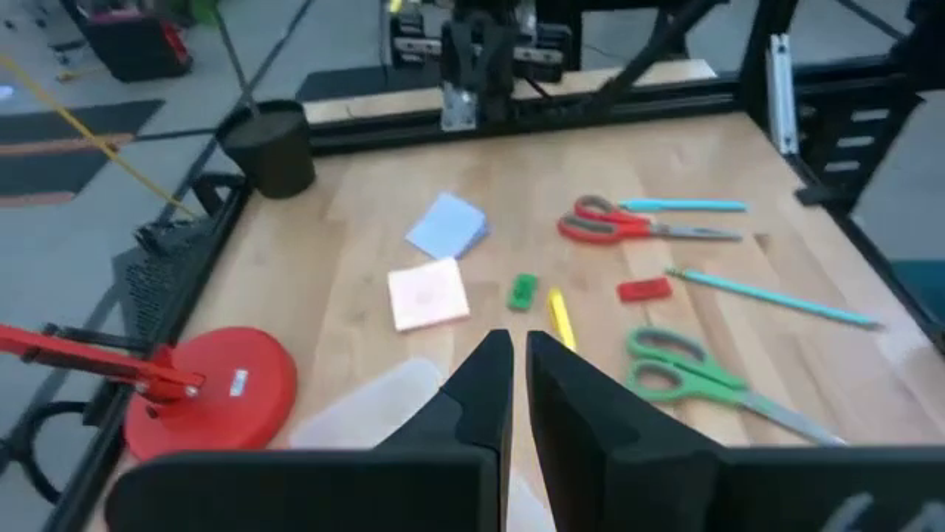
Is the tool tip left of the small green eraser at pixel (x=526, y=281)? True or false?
True.
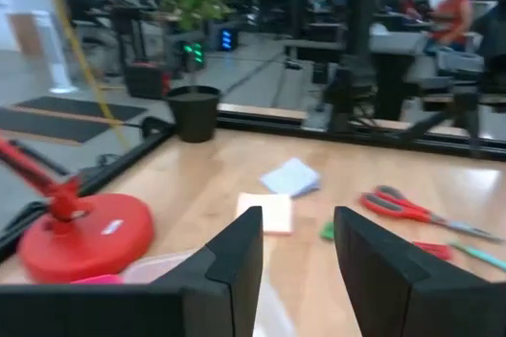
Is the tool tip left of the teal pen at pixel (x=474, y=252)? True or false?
True.
